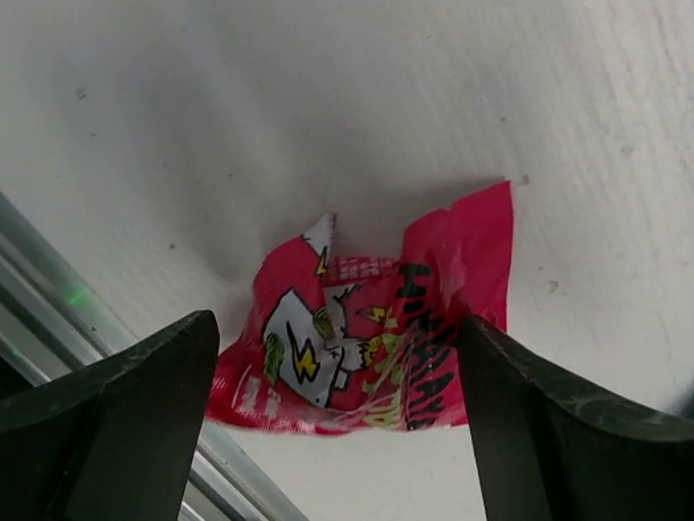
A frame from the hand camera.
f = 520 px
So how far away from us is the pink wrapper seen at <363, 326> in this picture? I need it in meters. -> 0.141 meters
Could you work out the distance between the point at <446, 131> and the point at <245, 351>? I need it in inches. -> 3.2 inches
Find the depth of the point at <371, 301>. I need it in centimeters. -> 14.2 centimeters
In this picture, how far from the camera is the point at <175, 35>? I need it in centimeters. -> 12.8 centimeters
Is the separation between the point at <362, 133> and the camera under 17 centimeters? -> yes
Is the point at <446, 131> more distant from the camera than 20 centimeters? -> no
